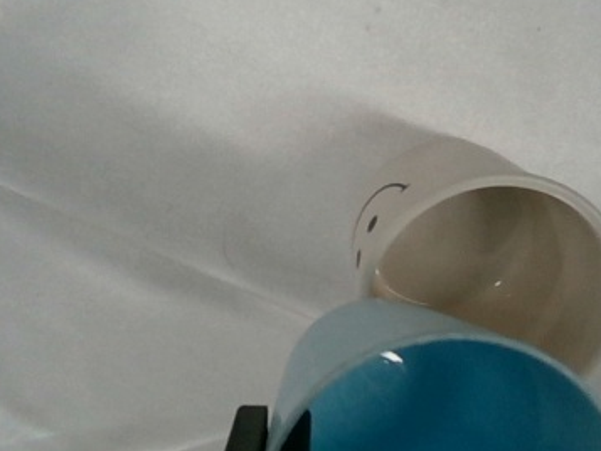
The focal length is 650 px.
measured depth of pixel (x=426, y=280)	11.8 inches
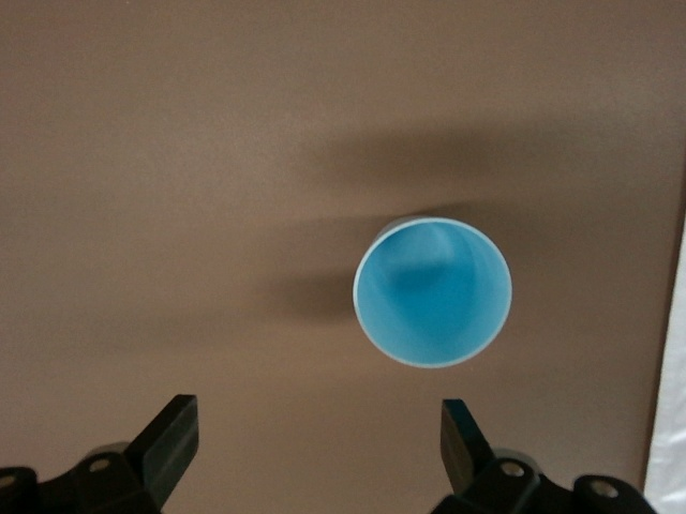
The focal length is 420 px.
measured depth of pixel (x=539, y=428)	12.5 inches
